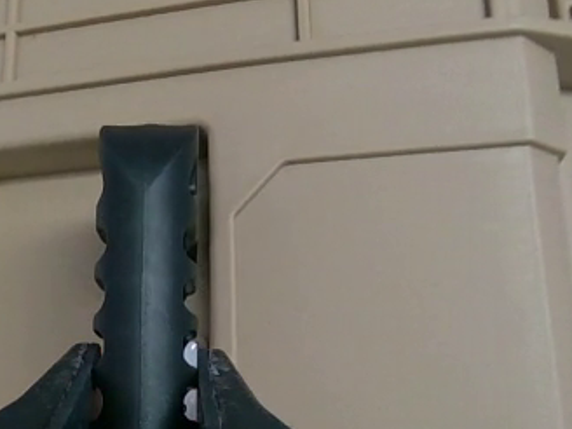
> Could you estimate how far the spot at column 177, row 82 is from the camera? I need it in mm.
203 millimetres.
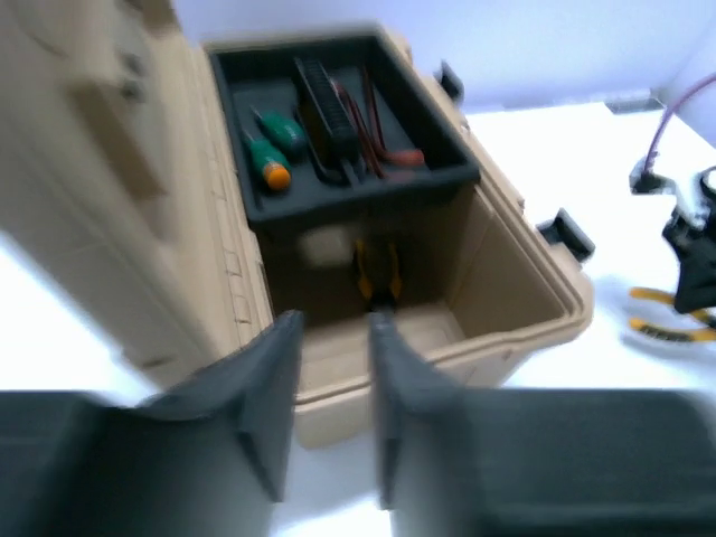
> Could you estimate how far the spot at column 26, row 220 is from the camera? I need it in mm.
115 millimetres.
